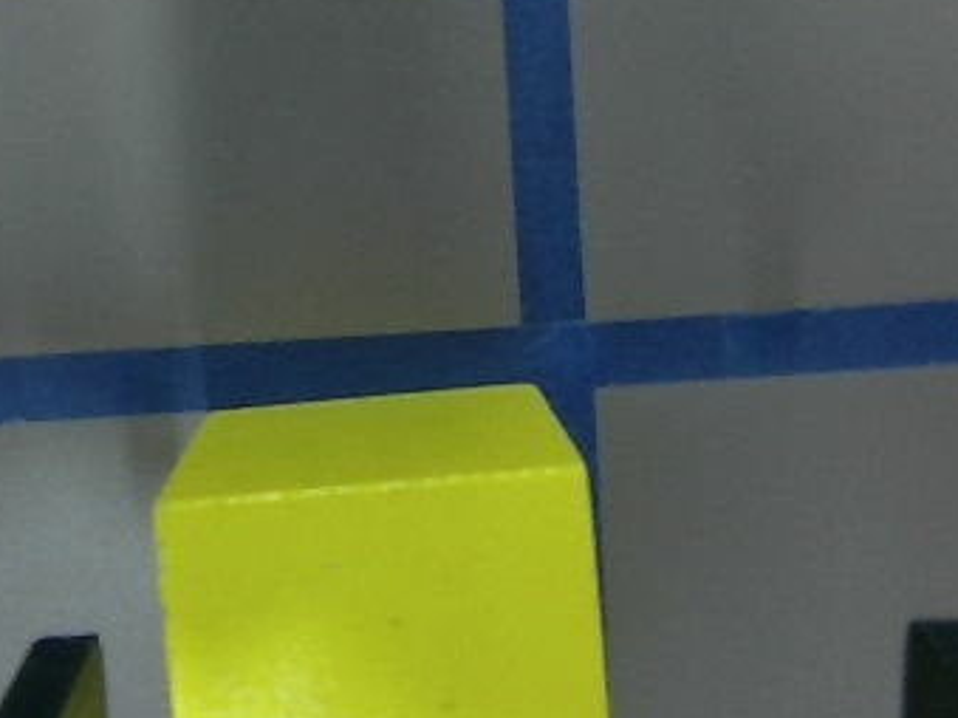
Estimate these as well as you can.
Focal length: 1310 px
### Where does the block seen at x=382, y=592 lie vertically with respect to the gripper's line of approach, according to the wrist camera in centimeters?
up: 1.3 centimetres

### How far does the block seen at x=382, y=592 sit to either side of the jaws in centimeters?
left: 1.4 centimetres

